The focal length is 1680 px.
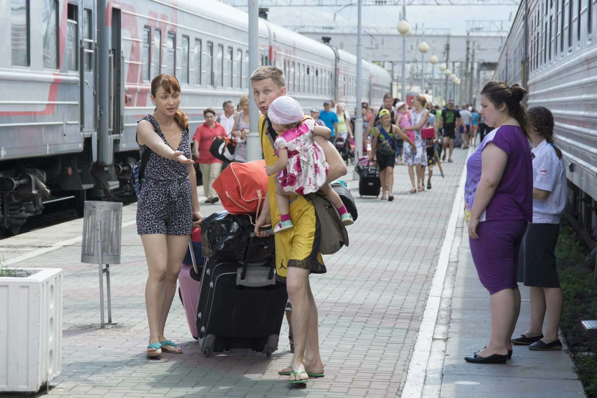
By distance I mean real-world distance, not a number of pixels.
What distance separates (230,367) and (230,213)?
3.26 ft

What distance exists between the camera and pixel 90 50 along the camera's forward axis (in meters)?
24.6

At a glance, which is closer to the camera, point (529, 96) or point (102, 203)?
point (102, 203)

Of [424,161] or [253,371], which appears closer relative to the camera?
[253,371]

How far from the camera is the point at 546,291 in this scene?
11473 mm

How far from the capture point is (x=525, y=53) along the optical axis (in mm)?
33048

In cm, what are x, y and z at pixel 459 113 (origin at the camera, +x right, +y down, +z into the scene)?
(619, -330, 6461)

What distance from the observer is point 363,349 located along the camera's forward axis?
38.1 ft

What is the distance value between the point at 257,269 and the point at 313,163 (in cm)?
101

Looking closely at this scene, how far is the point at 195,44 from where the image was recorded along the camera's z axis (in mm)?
34190

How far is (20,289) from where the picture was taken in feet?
29.7

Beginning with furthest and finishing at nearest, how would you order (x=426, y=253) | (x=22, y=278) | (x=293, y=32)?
1. (x=293, y=32)
2. (x=426, y=253)
3. (x=22, y=278)

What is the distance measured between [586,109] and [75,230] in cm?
977

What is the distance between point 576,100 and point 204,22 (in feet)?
65.0

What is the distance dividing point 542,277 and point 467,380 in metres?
1.56

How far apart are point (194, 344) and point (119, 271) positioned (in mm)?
5717

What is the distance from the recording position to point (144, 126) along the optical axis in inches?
431

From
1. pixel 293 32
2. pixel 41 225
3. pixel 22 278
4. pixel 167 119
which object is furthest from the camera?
pixel 293 32

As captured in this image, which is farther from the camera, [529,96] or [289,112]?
[529,96]

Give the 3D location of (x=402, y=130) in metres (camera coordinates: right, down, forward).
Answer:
(2.00, -1.31, 32.25)

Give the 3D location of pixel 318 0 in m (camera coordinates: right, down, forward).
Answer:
(0.87, -8.70, 73.52)

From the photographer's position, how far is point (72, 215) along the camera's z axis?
26256 millimetres

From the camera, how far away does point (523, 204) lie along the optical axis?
1048 cm
